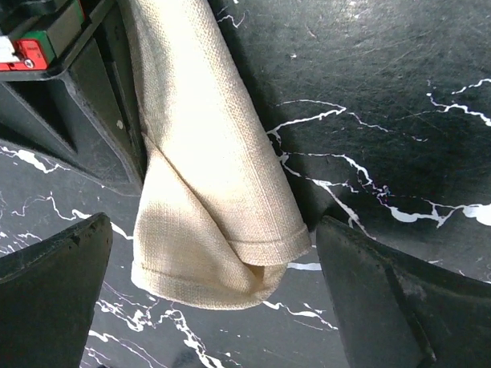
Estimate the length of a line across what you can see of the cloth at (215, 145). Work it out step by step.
True size ≈ 12.1 cm
Opposite edges: (211, 11), (222, 308)
Size in the image = sqrt((222 - 211)^2 + (308 - 11)^2) = 297 px
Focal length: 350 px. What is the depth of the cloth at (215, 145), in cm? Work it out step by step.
Depth = focal length * true size / size in the image = 350 * 12.1 / 297 = 14.3 cm
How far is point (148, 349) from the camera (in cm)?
28.1
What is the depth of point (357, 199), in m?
0.138
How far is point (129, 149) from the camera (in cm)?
14.2
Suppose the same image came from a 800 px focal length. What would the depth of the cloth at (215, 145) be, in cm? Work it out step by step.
Depth = focal length * true size / size in the image = 800 * 12.1 / 297 = 32.6 cm
